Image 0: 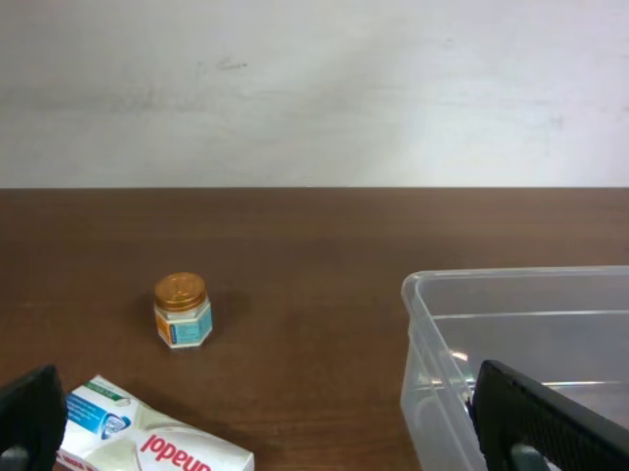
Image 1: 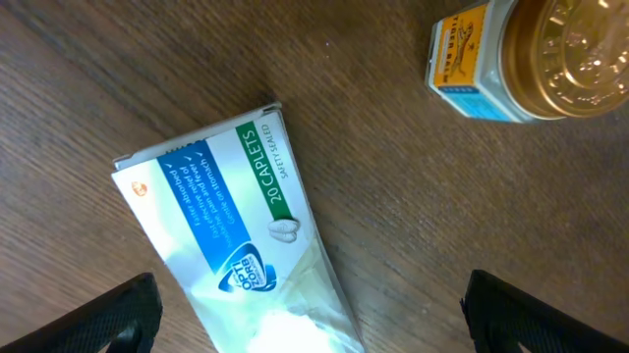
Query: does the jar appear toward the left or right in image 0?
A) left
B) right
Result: A)
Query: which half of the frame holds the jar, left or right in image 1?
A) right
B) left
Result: A)
